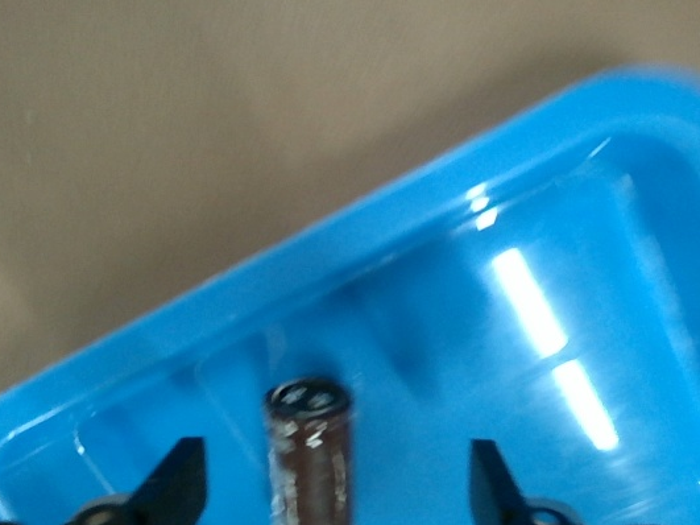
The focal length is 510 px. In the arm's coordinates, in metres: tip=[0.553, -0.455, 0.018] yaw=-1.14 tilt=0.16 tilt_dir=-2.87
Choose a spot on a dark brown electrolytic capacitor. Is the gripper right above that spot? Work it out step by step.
Dark brown electrolytic capacitor: at (310, 486)
Where the gripper would land: (338, 464)
Gap right in the image ≈ -0.009 m
Gap up in the image ≈ -0.007 m
Image right, in the arm's axes = (cos(yaw), sin(yaw)) = (cos(-1.14), sin(-1.14)) = (0.418, -0.909)
Image up, in the arm's axes = (-sin(yaw), cos(yaw)) = (0.909, 0.418)
Move = gap right × image right + gap up × image up = -0.009 × (0.418, -0.909) + (-0.007) × (0.909, 0.418) = (-0.010, 0.005) m
Target = tip + move = (0.553, -0.455) + (-0.010, 0.005) = (0.543, -0.450) m
Length of the move = √((-0.010)² + 0.005²) = 0.011 m
Lined up (within 0.02 m)? 0.011 < 0.02, so yes
